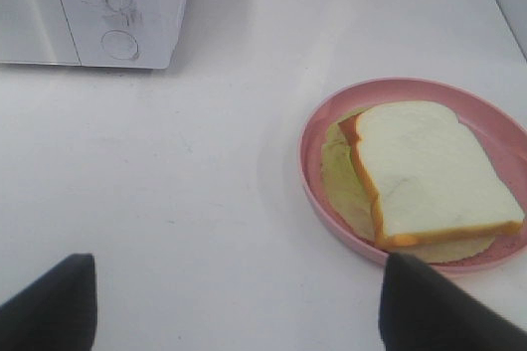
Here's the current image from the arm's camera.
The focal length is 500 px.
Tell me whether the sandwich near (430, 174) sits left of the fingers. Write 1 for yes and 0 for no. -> 0
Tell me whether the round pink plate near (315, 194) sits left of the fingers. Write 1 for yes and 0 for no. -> 0
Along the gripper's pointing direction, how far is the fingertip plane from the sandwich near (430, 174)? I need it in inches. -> 9.8 in.
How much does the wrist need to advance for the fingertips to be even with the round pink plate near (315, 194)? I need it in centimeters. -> 28.0 cm.
